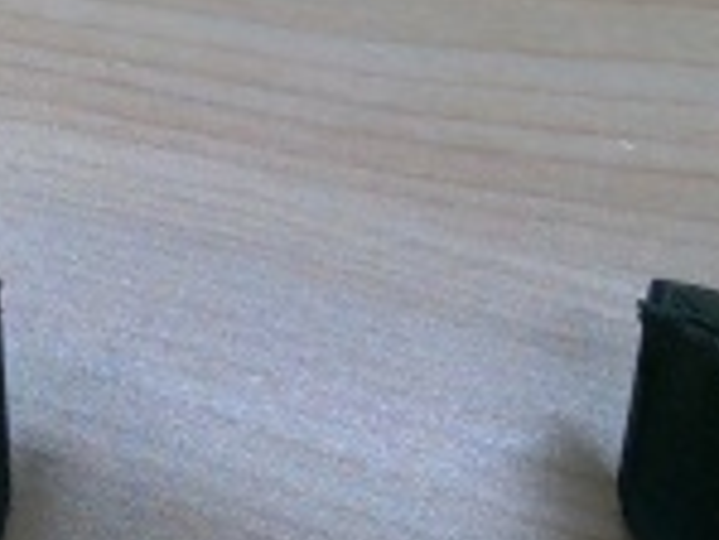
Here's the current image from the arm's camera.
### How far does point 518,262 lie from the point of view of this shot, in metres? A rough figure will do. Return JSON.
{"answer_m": 0.12}

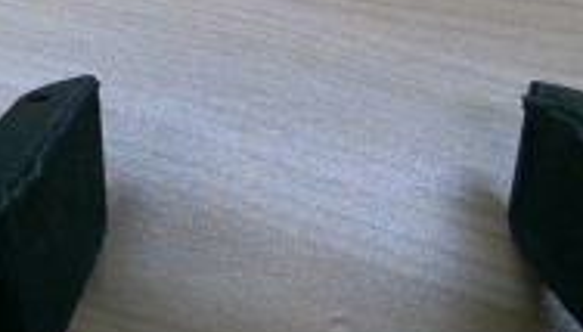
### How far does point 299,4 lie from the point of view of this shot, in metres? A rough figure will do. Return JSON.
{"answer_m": 0.12}

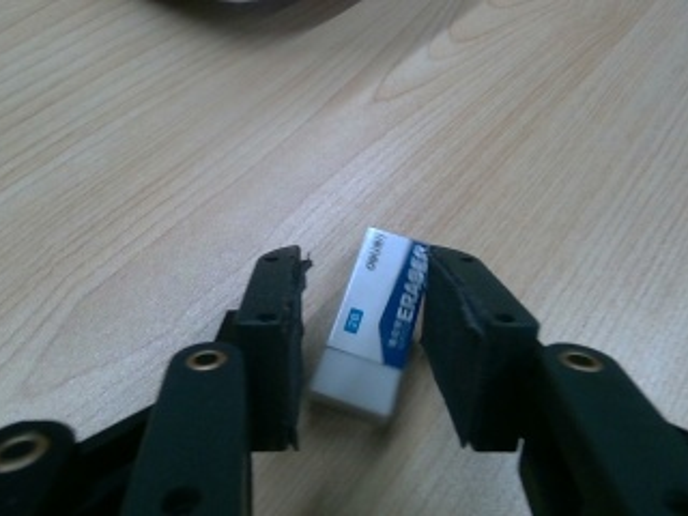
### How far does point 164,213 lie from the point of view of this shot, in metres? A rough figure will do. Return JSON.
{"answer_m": 0.13}

